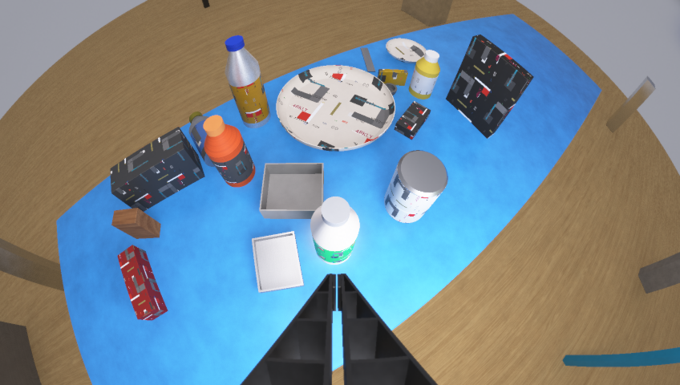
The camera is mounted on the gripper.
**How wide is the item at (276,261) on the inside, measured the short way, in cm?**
6.2

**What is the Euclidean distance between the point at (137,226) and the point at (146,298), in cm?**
11.7

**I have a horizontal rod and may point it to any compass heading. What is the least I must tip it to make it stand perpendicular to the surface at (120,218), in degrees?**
90

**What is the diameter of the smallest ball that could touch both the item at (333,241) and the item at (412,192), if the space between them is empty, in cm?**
7.4

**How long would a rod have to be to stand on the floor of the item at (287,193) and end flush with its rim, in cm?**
3.3

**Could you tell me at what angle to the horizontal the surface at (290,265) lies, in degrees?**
0

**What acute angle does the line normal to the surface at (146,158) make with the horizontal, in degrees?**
90

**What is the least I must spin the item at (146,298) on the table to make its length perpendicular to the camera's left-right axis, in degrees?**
39

